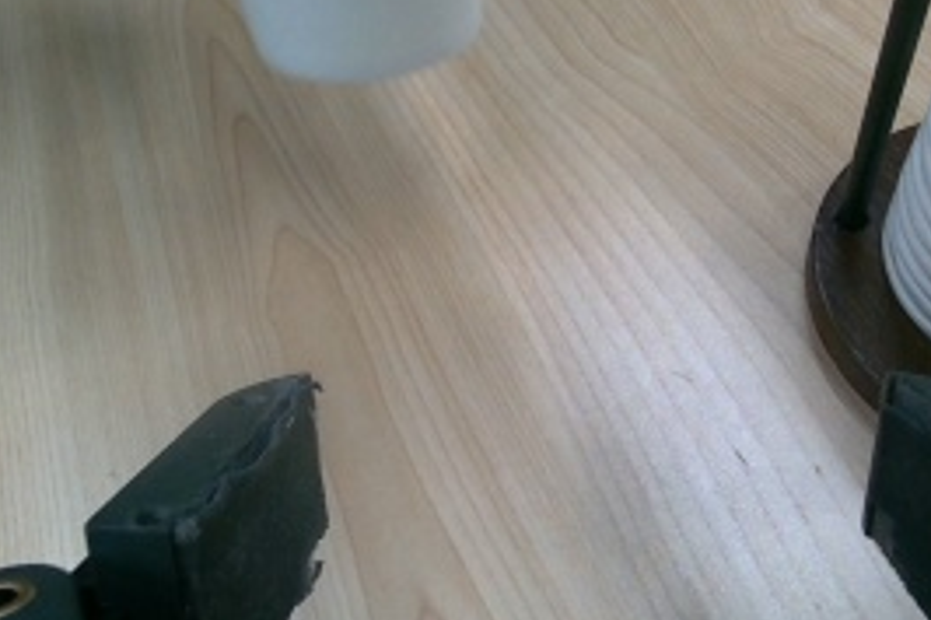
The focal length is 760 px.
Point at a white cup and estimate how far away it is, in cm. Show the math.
Location: (351, 19)
Edge pixels: (246, 19), (477, 19)
Apparent size = 477 - 246 = 231 px
True size: about 5.1 cm
Depth = focal length * true size / apparent size = 760 * 5.1 / 231 = 16.8 cm
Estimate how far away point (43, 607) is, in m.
0.062
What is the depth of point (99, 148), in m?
0.264
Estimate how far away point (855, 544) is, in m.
0.164
